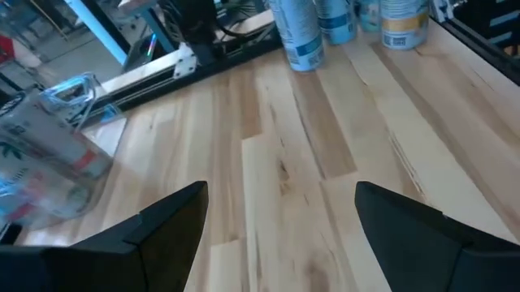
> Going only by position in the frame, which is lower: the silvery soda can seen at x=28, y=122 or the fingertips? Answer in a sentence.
The fingertips are lower in the frame.
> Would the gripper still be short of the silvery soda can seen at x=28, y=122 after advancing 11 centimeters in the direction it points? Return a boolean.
True
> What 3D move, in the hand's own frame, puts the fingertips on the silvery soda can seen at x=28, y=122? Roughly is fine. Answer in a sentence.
Go 33 centimeters to the left, 3 centimeters down and 25 centimeters forward.
